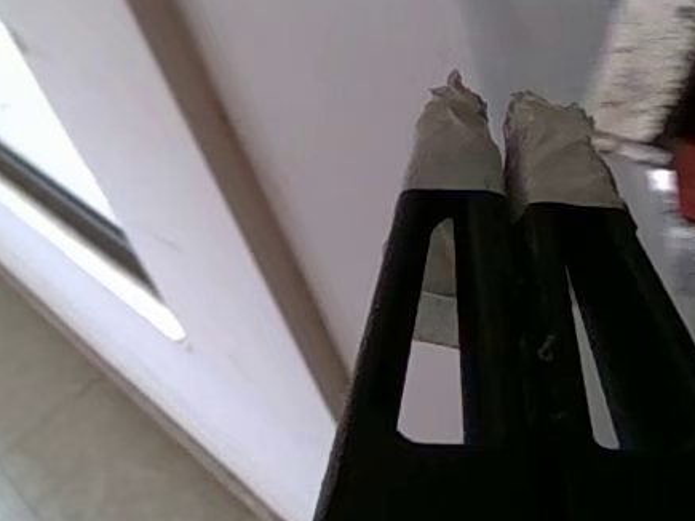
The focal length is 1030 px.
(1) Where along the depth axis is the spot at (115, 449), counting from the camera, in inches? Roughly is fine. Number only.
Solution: 83
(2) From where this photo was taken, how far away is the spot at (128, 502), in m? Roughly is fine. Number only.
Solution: 2.00
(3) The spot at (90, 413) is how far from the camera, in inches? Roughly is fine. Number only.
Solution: 86
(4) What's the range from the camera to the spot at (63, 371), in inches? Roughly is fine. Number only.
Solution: 90
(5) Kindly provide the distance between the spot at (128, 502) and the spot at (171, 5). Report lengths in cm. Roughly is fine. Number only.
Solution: 141
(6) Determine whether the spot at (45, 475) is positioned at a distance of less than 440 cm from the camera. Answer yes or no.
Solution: yes
